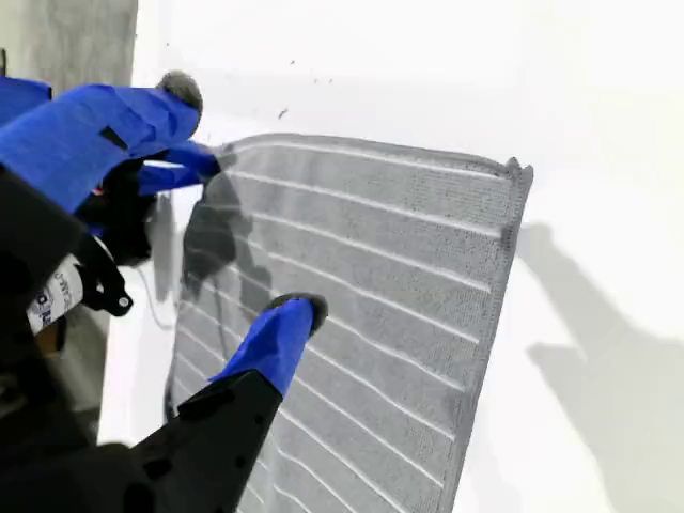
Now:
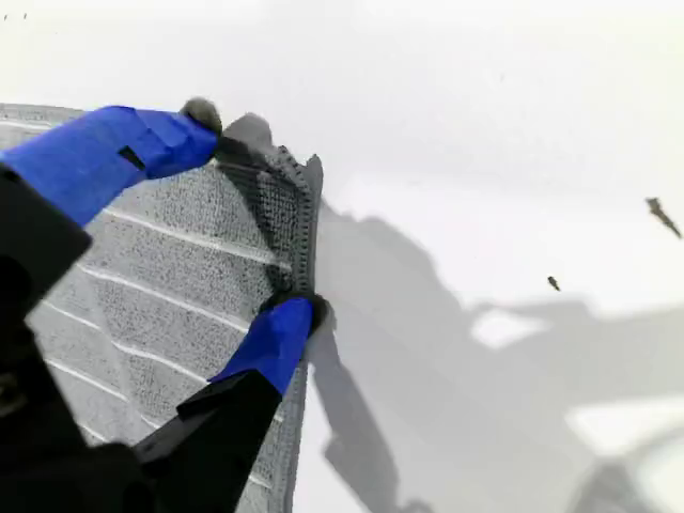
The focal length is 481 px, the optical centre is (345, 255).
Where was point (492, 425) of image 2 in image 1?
[650, 362]
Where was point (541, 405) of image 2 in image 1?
out of view
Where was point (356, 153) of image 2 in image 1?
[566, 172]
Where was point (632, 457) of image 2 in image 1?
out of view
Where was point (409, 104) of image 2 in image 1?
[610, 142]
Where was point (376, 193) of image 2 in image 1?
[577, 198]
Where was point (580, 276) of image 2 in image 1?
out of view
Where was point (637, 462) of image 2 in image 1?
out of view
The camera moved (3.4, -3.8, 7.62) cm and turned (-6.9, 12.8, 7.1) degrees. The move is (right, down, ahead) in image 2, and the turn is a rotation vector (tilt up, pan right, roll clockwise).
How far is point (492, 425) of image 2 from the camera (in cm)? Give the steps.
Match in image 1: (650, 362)
Lens distortion: small
Corrected for the turn = (650, 362) rotated by (6.9, -12.8, -7.1) degrees = (519, 267)
Disparity in y = 267 - 425 = -158 px
Pixels from centre = 267 - 255 = 12 px
Depth = (focal length · move down - pixels from centre · move ahead) / disparity = (481 · (-3.8) - 12 · 7.62) / (-158) = (-1827.8 - 91.44) / (-158) = -1919.24 / (-158) = 12.1 cm
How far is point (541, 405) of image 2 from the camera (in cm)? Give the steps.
Match in image 1: out of view, so can't triangulate
Depth by eye ≈ 11.4 cm
